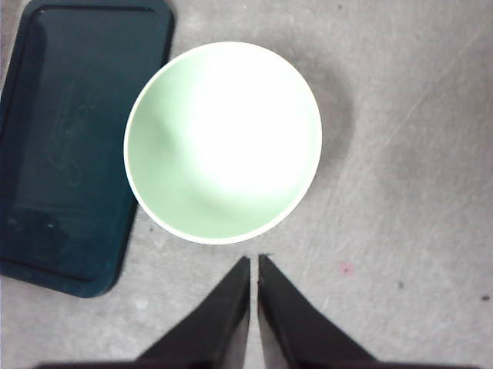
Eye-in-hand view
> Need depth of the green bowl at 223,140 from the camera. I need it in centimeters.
Maybe 28.9 centimeters.
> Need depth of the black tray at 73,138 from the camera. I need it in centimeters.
Maybe 31.2 centimeters.
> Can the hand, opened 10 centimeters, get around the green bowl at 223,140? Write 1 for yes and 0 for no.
0
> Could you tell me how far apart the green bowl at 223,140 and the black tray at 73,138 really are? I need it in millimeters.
Close to 136 millimeters.
